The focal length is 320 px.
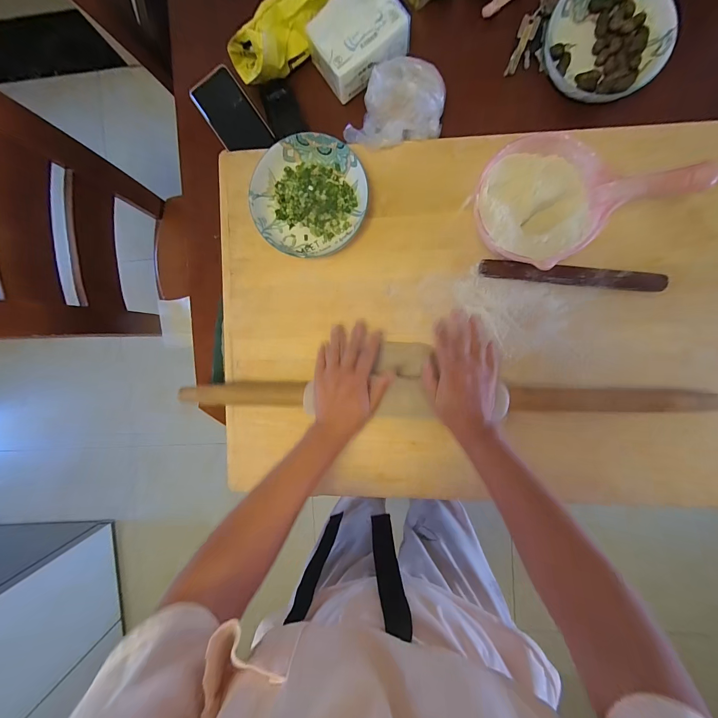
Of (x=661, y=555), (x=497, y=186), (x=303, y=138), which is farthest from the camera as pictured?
(x=661, y=555)

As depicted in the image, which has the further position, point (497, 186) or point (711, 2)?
point (711, 2)

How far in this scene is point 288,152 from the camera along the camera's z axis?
0.476 m

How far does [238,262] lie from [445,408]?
1.274ft

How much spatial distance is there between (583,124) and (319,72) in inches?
16.67

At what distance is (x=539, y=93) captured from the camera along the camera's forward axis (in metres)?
0.484

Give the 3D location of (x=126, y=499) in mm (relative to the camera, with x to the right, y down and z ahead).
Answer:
(-1019, 615, 1394)

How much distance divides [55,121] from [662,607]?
3140 mm

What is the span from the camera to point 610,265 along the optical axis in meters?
0.491

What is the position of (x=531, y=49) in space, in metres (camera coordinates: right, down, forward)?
(0.266, -0.478, 0.491)

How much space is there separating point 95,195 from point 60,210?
0.331 feet

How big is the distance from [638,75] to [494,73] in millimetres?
204

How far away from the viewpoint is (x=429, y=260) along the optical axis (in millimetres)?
490

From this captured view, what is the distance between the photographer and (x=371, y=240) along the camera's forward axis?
49.2 cm

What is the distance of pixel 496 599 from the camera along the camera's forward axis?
1.684 feet

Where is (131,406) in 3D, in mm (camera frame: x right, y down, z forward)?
(-1051, 220, 1473)

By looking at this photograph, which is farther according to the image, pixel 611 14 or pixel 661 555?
pixel 661 555

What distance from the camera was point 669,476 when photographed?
469 mm

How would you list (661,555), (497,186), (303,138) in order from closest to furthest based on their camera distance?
(497,186), (303,138), (661,555)

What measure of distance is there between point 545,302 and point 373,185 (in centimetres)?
31.4

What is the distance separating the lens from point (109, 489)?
1.406m

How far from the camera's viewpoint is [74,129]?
1293 millimetres

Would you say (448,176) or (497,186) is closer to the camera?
(497,186)
